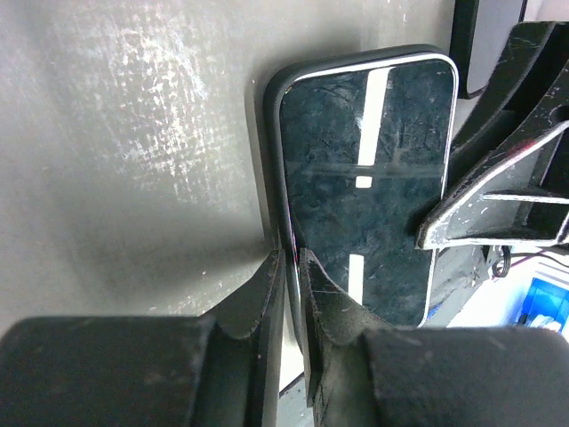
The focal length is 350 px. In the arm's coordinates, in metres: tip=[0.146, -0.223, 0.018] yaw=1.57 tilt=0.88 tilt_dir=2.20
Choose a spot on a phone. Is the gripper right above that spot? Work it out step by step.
Phone: pixel (360, 124)
Spot straight below the gripper: (291, 258)
Gap right in the picture ≈ 0.018 m
Gap up in the picture ≈ 0.057 m
Picture right, in the arm's axes = (cos(yaw), sin(yaw)) = (cos(1.57), sin(1.57)) = (0.001, 1.000)
Picture up, in the arm's axes = (-sin(yaw), cos(yaw)) = (-1.000, 0.001)
Move = gap right × picture right + gap up × picture up = 0.018 × (0.001, 1.000) + 0.057 × (-1.000, 0.001) = (-0.057, 0.018) m
Target = tip + move = (0.146, -0.223) + (-0.057, 0.018) = (0.089, -0.205) m
Length of the move = √((-0.057)² + 0.018²) = 0.060 m
Lined up (within 0.02 m)? 0.060 ≥ 0.02, so no
